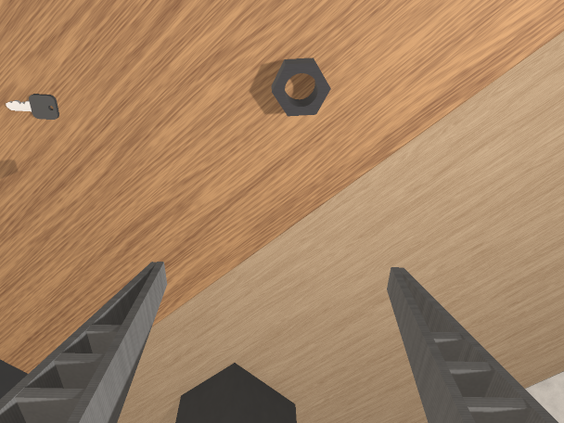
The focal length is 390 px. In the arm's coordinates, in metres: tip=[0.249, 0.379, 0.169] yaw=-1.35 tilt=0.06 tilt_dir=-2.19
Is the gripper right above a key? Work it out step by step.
Key: pixel (37, 106)
Spot straight below the gripper: (270, 87)
Error right in the picture: about -0.184 m
Error up in the picture: about -0.016 m
Picture right, in the arm's axes = (cos(yaw), sin(yaw)) = (cos(-1.35), sin(-1.35)) = (0.219, -0.976)
Picture up, in the arm's axes = (-sin(yaw), cos(yaw)) = (0.976, 0.219)
Move = error right * picture right + error up * picture up = -0.184 * (0.219, -0.976) + (-0.016) * (0.976, 0.219) = (-0.056, 0.176) m
New position = tip + move = (0.249, 0.379) + (-0.056, 0.176) = (0.193, 0.555) m
Length of the move = sqrt((-0.056)^2 + 0.176^2) = 0.185 m
Lined up (within 0.02 m)? 0.185 >= 0.02, so no
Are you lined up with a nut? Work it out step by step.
Nut: pixel (311, 100)
Spot straight below the gripper: (270, 87)
Error right in the picture: about 0.031 m
Error up in the picture: about -0.006 m
Picture right, in the arm's axes = (cos(yaw), sin(yaw)) = (cos(-1.35), sin(-1.35)) = (0.219, -0.976)
Picture up, in the arm's axes = (-sin(yaw), cos(yaw)) = (0.976, 0.219)
Move = error right * picture right + error up * picture up = 0.031 * (0.219, -0.976) + (-0.006) * (0.976, 0.219) = (0.001, -0.032) m
New position = tip + move = (0.249, 0.379) + (0.001, -0.032) = (0.250, 0.347) m
Length of the move = sqrt(0.001^2 + (-0.032)^2) = 0.032 m
Lined up (within 0.02 m)? 0.032 >= 0.02, so no
